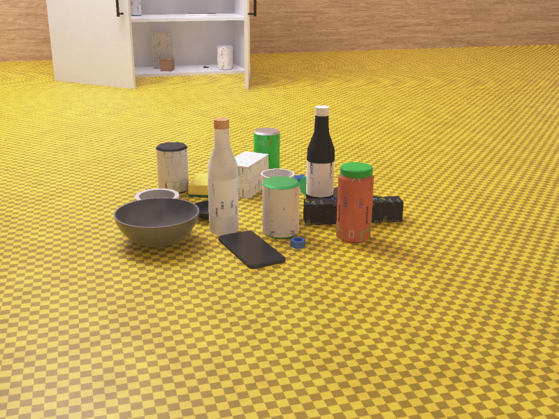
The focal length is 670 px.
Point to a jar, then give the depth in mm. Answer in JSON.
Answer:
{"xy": [354, 202], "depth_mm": 1279}

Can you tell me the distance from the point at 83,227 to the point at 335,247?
52.1cm

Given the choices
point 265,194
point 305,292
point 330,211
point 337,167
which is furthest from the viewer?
point 337,167

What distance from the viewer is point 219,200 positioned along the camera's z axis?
4.336 feet

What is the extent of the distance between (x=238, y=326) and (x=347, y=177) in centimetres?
39.9

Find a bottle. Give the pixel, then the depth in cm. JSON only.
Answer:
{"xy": [320, 158], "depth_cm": 141.7}

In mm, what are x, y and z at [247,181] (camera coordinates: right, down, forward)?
(-75, -65, 1537)

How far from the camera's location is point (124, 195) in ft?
5.14

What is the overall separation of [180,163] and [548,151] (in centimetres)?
109.1

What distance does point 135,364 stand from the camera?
91.8cm

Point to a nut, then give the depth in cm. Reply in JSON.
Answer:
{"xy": [298, 242], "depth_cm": 128.4}

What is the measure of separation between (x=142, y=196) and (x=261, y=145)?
0.35 metres

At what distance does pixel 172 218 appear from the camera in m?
1.37

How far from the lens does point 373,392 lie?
2.830ft

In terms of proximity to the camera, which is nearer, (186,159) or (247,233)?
(247,233)

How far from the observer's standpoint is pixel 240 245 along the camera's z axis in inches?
50.43

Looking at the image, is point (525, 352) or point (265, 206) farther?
point (265, 206)

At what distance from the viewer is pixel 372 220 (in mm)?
1414

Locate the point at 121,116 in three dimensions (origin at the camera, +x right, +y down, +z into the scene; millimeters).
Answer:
(-552, -323, 2339)

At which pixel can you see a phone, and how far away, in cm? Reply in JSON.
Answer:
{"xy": [251, 249], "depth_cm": 126.3}

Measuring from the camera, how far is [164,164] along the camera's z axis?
1550 mm
